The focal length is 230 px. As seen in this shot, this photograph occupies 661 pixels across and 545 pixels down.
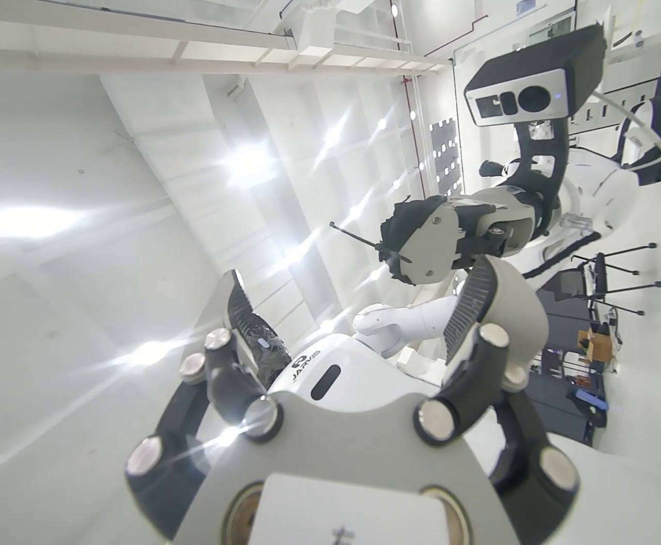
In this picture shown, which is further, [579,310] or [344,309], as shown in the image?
[344,309]

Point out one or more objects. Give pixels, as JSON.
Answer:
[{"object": "zip tie", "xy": [357, 239]}]

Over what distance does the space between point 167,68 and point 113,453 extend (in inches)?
212.81

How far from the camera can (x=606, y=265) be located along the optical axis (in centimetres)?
262.8

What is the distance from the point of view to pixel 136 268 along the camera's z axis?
333.4 centimetres

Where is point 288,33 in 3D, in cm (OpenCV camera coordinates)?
(-115.6, -416.2, 433.2)

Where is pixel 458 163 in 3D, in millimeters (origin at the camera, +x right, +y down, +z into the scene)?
(3217, -2729, 6828)

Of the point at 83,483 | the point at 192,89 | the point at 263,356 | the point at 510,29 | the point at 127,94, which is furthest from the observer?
the point at 510,29

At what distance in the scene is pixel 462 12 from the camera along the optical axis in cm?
496.3

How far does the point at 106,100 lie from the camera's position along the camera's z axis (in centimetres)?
314.2

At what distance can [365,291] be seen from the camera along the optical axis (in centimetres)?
618.1

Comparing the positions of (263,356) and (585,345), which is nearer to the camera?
(263,356)

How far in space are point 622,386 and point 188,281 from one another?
6.262 metres

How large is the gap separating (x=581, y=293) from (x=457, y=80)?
233.13 inches

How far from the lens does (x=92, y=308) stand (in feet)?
9.913

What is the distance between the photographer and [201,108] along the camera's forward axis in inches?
152.33

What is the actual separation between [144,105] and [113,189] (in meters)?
1.335

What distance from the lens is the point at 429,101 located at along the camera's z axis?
669.3 centimetres
